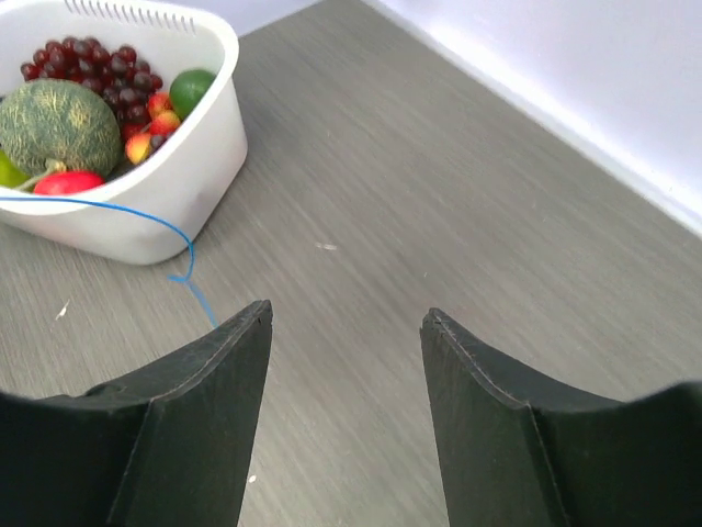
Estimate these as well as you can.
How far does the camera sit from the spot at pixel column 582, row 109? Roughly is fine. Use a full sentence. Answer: The range from the camera to the spot at pixel column 582, row 109 is 541 mm.
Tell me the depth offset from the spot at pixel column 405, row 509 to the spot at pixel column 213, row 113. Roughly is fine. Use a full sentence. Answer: The distance from the camera to the spot at pixel column 213, row 113 exceeds that to the spot at pixel column 405, row 509 by 73 mm.
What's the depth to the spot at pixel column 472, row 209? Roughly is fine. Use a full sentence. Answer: The spot at pixel column 472, row 209 sits 495 mm from the camera.
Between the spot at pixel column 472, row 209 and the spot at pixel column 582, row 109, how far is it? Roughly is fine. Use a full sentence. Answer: The distance from the spot at pixel column 582, row 109 to the spot at pixel column 472, row 209 is 209 mm.
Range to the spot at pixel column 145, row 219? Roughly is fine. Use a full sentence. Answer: The camera sees the spot at pixel column 145, row 219 at a depth of 405 mm.
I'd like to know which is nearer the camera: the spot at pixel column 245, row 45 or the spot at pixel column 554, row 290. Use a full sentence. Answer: Of the spot at pixel column 245, row 45 and the spot at pixel column 554, row 290, the camera is closer to the spot at pixel column 554, row 290.
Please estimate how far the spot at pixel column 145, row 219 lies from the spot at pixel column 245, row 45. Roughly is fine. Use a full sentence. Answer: A string stretched from the spot at pixel column 145, row 219 to the spot at pixel column 245, row 45 would measure 414 mm.
